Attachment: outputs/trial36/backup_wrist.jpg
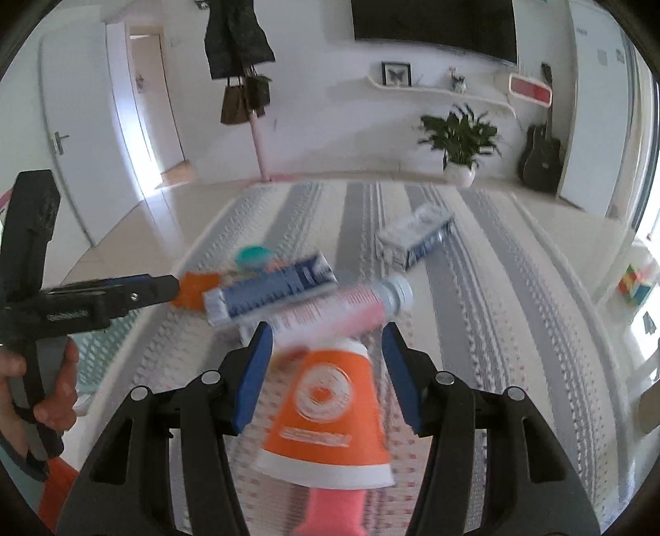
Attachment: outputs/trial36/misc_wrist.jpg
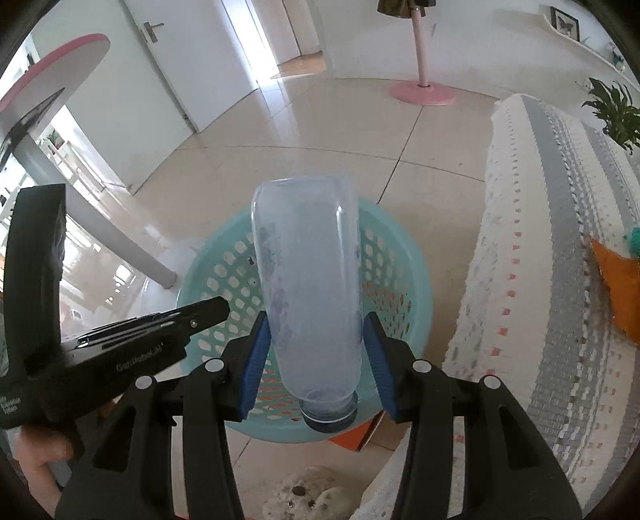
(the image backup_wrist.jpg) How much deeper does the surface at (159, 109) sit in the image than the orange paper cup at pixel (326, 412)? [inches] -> Roughly 80.4 inches
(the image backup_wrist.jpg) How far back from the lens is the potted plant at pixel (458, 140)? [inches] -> Roughly 45.4 inches
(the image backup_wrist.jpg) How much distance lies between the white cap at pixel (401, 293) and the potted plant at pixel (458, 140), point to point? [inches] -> Roughly 52.0 inches
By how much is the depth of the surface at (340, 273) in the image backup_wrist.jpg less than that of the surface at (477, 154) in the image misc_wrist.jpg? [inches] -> 14.9 inches
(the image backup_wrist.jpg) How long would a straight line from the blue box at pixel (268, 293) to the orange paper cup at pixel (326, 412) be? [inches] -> Roughly 5.1 inches
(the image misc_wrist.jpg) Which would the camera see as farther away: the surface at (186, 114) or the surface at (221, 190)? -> The surface at (186, 114)
